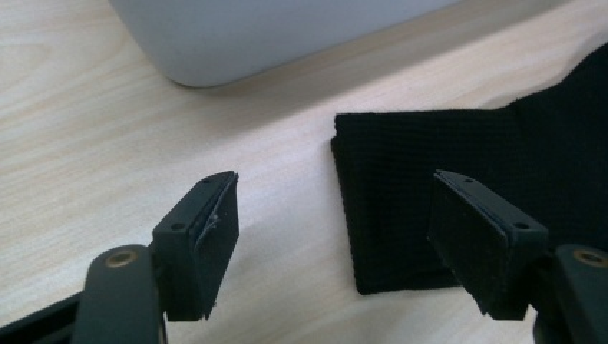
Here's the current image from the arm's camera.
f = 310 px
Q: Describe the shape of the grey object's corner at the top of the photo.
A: The corner is smoothly rounded.
Q: How far from the camera would you say point [319, 121] is?
A: 15.5 centimeters.
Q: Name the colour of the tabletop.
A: The tabletop is a pale, light wood colour.
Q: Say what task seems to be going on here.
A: Probably picking up the fabric item
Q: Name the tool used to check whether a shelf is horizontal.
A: A spirit level
